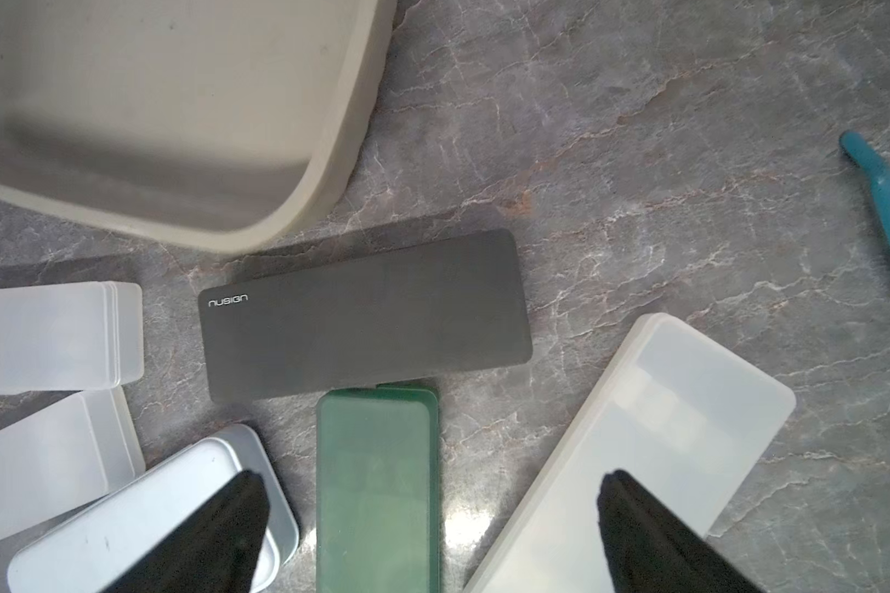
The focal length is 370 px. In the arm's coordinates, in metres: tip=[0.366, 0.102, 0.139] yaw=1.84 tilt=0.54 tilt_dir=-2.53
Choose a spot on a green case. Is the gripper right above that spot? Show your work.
Green case: at (377, 506)
Going straight down, the gripper lands at: (471, 387)
Gap right in the image ~ -0.048 m
Gap up in the image ~ -0.057 m
Image right, in the arm's axes = (cos(yaw), sin(yaw)) = (cos(1.84), sin(1.84)) = (-0.266, 0.964)
Image up, in the arm's axes = (-sin(yaw), cos(yaw)) = (-0.964, -0.266)
Move = gap right * image right + gap up * image up = -0.048 * (-0.266, 0.964) + (-0.057) * (-0.964, -0.266) = (0.068, -0.031) m
New position = tip + move = (0.366, 0.102) + (0.068, -0.031) = (0.434, 0.071) m
Distance to move = sqrt(0.068**2 + (-0.031)**2) = 0.075 m
Lined up (within 0.02 m)? 0.075 >= 0.02, so no
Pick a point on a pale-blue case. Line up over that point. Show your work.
Pale-blue case: at (143, 523)
Going straight down, the gripper lands at: (471, 387)
Gap right in the image ~ -0.194 m
Gap up in the image ~ -0.080 m
Image right, in the arm's axes = (cos(yaw), sin(yaw)) = (cos(1.84), sin(1.84)) = (-0.266, 0.964)
Image up, in the arm's axes = (-sin(yaw), cos(yaw)) = (-0.964, -0.266)
Move = gap right * image right + gap up * image up = -0.194 * (-0.266, 0.964) + (-0.080) * (-0.964, -0.266) = (0.129, -0.166) m
New position = tip + move = (0.366, 0.102) + (0.129, -0.166) = (0.495, -0.064) m
Distance to move = sqrt(0.129**2 + (-0.166)**2) = 0.210 m
Lined up before moving (within 0.02 m)? 0.210 >= 0.02, so no
